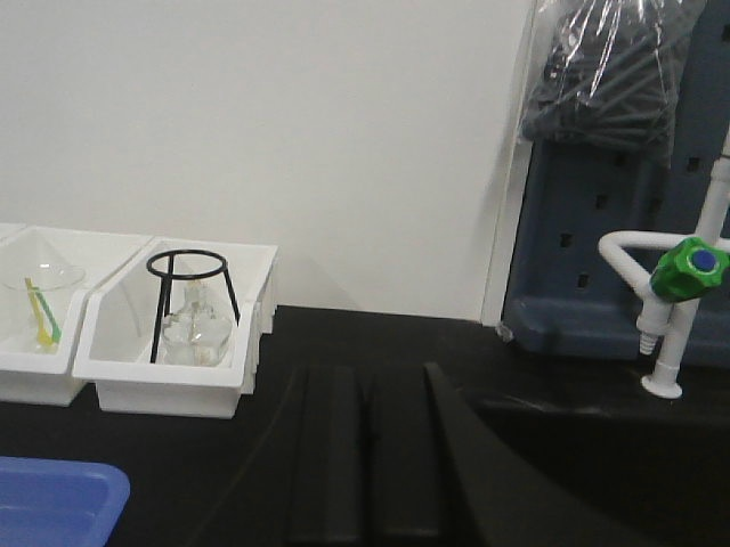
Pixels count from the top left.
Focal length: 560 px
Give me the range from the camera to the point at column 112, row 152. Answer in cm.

The depth is 74.1 centimeters.

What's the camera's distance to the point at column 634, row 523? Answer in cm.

Depth: 61.8 centimeters.

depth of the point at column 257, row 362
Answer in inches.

About 24.2 inches from the camera.

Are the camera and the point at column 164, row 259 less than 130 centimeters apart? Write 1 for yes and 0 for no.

1

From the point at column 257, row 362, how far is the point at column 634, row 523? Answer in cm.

I get 44.1 centimeters.

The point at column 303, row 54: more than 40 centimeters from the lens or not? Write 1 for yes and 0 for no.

1

